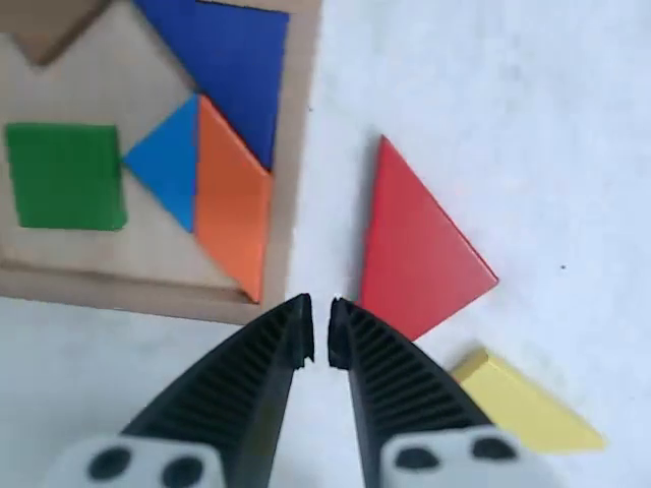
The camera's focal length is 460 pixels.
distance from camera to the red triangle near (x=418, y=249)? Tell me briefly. About 16.1cm.
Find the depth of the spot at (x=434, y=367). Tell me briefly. 9.8cm from the camera.
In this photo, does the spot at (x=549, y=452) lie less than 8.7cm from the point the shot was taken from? No.
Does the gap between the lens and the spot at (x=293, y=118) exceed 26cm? No.
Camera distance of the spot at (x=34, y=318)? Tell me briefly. It's about 18.5cm away.
